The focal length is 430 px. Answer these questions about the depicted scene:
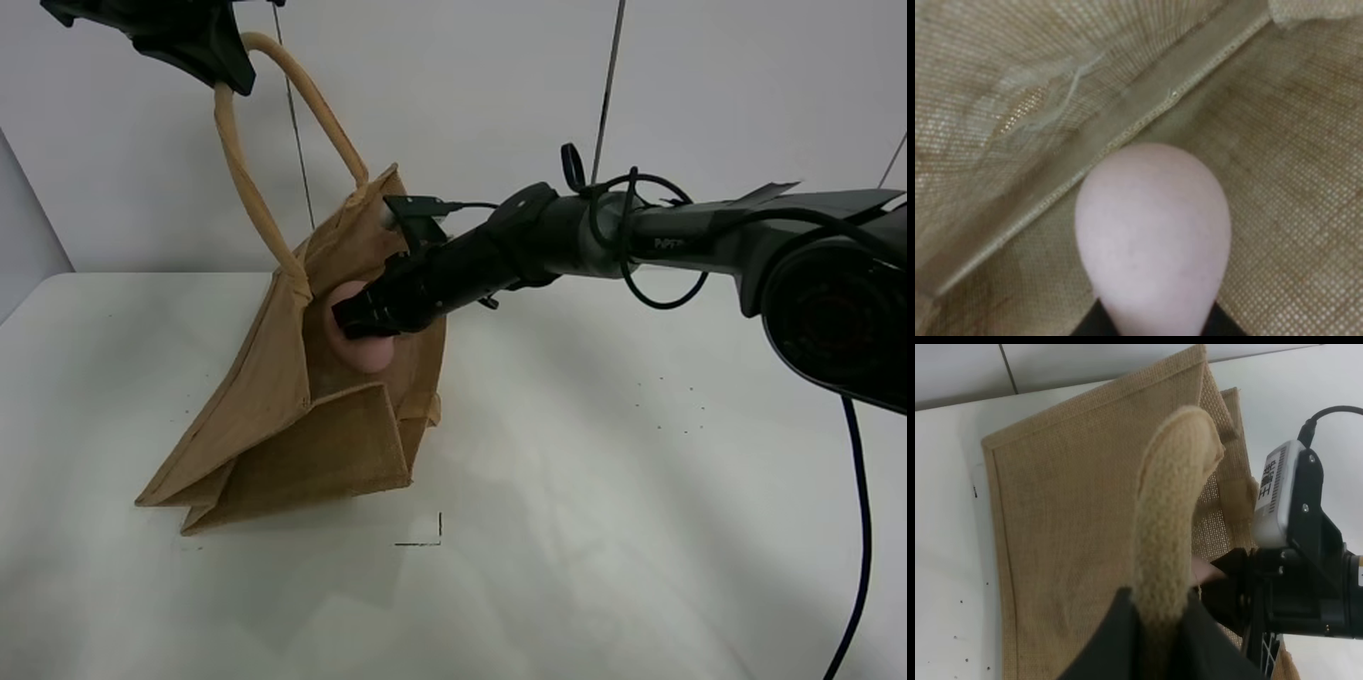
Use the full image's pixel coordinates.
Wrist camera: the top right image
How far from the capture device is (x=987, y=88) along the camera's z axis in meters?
0.125

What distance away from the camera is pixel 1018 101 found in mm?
143

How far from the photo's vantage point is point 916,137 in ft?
0.388

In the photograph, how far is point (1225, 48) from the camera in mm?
180

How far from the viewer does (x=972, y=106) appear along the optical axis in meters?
0.127

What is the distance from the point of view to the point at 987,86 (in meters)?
0.124

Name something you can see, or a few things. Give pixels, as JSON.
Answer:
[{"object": "woven inner wall", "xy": [1021, 92]}, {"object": "peach", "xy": [1153, 235]}]

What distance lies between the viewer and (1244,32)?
178mm

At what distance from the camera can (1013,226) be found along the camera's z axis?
0.650 feet
